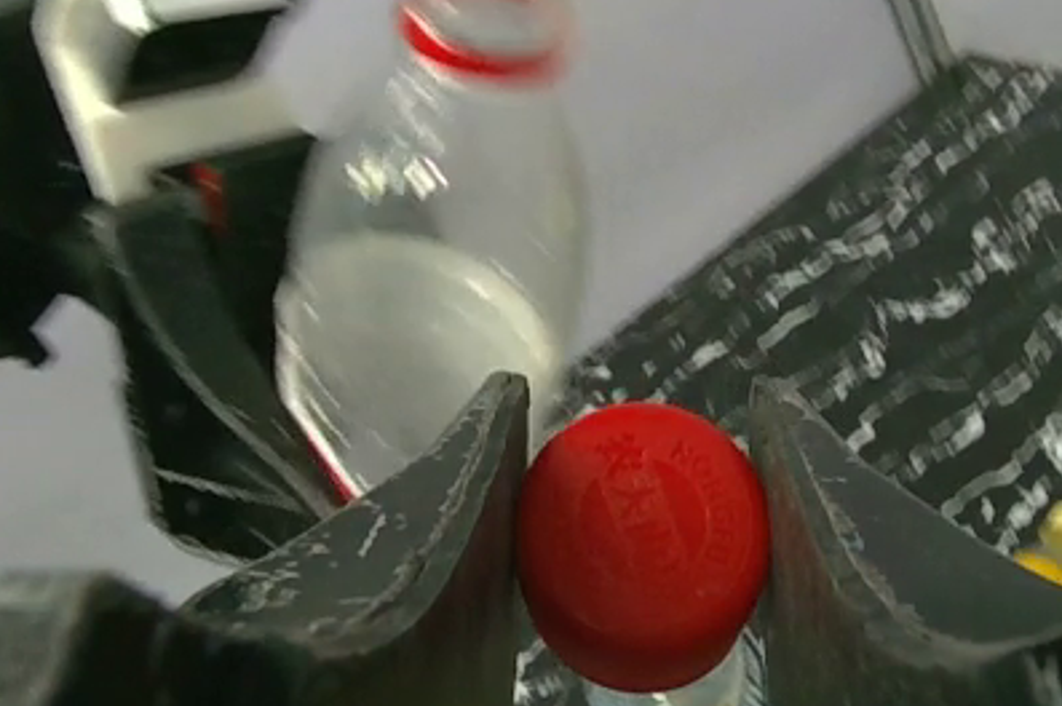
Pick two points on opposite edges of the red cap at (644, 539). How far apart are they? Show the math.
Actual size ≈ 3.3 cm
Opposite edges: (644, 402), (644, 691)
Size in the image = 691 - 402 = 289 px
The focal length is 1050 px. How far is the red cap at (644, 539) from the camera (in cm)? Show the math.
Distance = focal length * actual size / size in the image = 1050 * 3.3 / 289 = 12.0 cm
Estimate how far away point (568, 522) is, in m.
0.119
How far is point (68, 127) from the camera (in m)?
0.309
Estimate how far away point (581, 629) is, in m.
0.114
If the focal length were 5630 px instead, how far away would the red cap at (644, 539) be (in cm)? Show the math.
Distance = focal length * actual size / size in the image = 5630 * 3.3 / 289 = 64.3 cm
